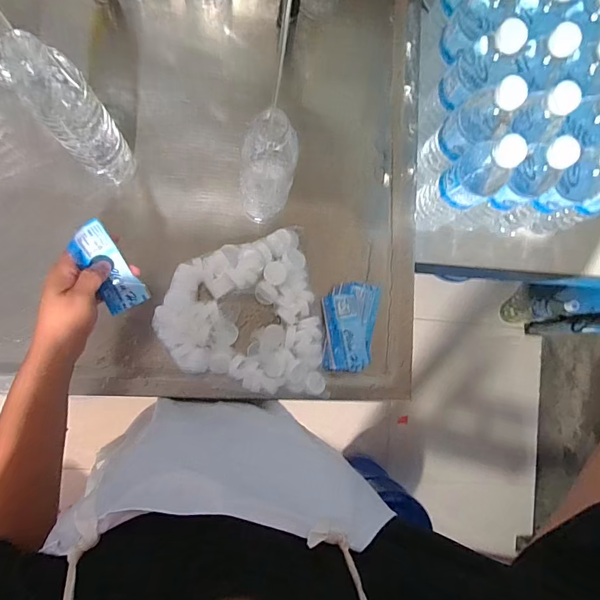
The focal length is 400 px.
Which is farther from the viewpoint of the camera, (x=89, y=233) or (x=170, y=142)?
(x=170, y=142)

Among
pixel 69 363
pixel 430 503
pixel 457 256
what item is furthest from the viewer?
pixel 430 503

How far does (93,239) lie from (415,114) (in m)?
0.47

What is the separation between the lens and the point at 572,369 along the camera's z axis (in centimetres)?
157.7

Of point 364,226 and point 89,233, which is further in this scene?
point 364,226

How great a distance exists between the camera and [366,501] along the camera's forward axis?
303 millimetres

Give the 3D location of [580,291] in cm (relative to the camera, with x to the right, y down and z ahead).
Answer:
(84.1, -2.1, 121.8)

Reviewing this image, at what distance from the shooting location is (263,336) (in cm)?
52.2

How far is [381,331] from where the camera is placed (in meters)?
0.56

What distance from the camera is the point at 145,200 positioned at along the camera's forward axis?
0.54 metres

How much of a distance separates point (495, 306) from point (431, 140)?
1125 millimetres

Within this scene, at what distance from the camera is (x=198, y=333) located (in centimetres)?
50.2

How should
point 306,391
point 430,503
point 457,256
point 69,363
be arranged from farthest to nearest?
1. point 430,503
2. point 457,256
3. point 306,391
4. point 69,363

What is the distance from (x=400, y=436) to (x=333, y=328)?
1.06m

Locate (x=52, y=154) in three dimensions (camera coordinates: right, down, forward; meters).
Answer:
(-0.373, -0.216, 0.606)

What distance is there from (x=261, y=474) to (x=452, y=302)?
1.29 metres

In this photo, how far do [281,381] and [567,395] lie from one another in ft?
5.02

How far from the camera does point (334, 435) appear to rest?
138.3 centimetres

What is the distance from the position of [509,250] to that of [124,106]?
60.9cm

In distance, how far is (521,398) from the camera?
150.3 cm

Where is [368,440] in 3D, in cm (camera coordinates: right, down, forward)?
(24.8, 51.5, 141.9)

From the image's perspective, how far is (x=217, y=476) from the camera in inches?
10.99

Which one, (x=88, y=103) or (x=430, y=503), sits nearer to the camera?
(x=88, y=103)
